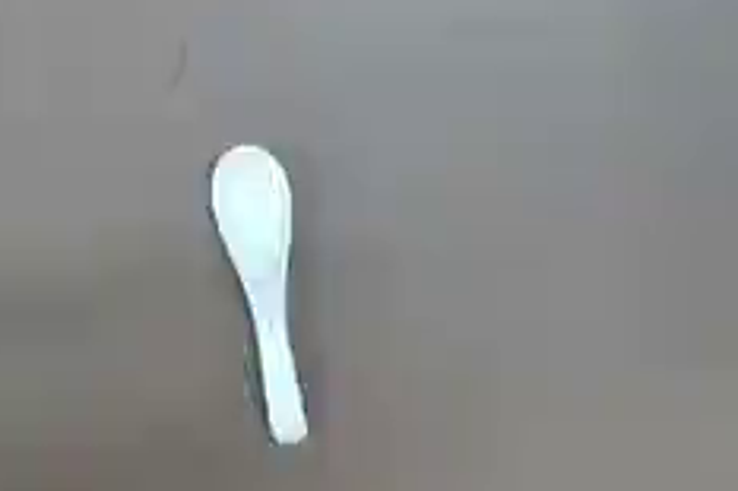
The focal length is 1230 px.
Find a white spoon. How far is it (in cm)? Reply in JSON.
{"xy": [251, 188], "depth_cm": 57.3}
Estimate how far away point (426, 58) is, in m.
0.578
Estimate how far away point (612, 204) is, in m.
0.591
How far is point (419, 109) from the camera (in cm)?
58.2
